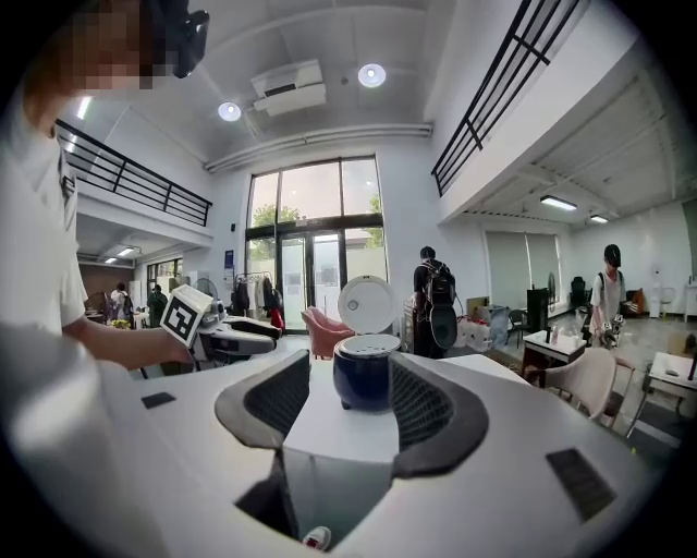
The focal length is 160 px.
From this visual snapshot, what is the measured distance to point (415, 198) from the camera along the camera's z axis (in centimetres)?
324.1

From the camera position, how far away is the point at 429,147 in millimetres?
3253

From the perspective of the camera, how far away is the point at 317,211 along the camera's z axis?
3.683 m

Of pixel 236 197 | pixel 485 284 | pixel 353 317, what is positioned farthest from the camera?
pixel 236 197

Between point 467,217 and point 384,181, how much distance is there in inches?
79.12

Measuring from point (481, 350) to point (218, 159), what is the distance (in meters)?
7.240

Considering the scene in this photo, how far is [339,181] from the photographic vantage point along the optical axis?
3.696m

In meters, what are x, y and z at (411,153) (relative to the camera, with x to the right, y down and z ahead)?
(1.471, -2.868, 3.313)

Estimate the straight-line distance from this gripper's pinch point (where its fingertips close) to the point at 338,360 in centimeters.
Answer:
47.9

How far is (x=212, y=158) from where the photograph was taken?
332.0 centimetres

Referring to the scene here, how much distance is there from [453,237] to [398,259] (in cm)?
132.4

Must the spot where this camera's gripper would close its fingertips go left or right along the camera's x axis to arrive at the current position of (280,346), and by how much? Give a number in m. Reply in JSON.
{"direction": "left", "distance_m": 1.318}

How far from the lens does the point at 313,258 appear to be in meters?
3.636

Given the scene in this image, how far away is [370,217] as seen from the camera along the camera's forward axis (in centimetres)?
354.0

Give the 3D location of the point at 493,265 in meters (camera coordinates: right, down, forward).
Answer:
(3.247, -0.170, 3.022)

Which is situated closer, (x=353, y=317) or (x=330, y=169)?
(x=353, y=317)

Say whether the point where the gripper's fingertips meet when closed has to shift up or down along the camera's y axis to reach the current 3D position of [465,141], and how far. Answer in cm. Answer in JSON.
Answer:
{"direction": "up", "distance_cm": 219.3}

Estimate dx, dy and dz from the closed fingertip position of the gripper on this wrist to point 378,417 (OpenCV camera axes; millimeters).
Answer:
(100, 417, 323)

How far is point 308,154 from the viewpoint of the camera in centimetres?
352.7

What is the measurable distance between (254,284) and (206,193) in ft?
10.308

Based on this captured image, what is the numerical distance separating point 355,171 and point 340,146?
29.63 inches

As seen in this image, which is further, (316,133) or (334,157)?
(334,157)

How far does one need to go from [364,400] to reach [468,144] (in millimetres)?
3341

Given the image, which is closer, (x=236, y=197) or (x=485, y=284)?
(x=485, y=284)

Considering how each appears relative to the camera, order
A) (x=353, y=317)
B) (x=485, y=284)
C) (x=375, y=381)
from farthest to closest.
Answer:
(x=485, y=284) > (x=353, y=317) > (x=375, y=381)

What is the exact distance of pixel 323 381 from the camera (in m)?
0.672

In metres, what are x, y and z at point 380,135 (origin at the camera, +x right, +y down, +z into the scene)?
(0.731, -3.236, 3.201)
